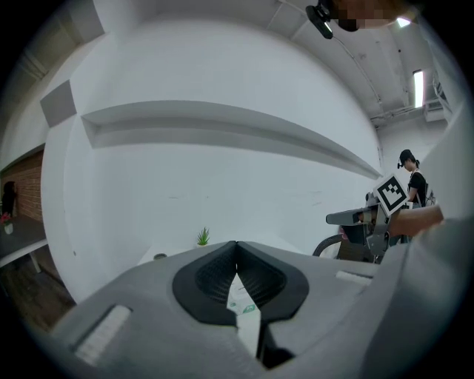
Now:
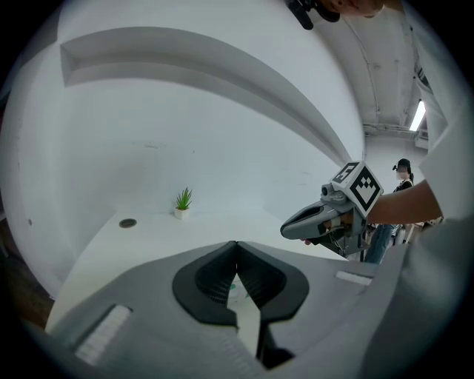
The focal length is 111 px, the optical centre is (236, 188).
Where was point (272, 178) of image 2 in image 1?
[281, 206]
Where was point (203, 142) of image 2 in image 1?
[213, 188]
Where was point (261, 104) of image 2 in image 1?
[258, 142]
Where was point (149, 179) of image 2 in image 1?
[174, 222]
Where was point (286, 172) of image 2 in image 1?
[295, 197]
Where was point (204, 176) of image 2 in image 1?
[217, 215]
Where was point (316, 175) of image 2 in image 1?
[330, 191]
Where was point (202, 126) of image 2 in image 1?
[211, 175]
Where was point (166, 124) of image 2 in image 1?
[182, 178]
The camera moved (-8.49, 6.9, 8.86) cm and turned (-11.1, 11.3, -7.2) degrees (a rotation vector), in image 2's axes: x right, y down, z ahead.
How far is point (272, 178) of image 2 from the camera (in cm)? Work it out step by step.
Same point in image 1: (281, 206)
Lens distortion: small
With the camera's turn undone = (281, 206) rotated by (11.1, -11.3, 7.2) degrees = (256, 188)
Parallax in x = 256 − 272 = -16 px
Pixels from centre = 256 − 236 = 20 px
Depth = (focal length × move right − pixels from centre × move ahead) ÷ parallax = (111 × (-8.49) − 20 × 8.86) ÷ (-16) = (-942.39 − 177.2) ÷ (-16) = -1119.59 ÷ (-16) = 70.0 cm
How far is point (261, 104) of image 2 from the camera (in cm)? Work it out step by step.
Same point in image 1: (258, 142)
Lens distortion: too large to triangulate
Depth by eye ≈ 54.4 cm
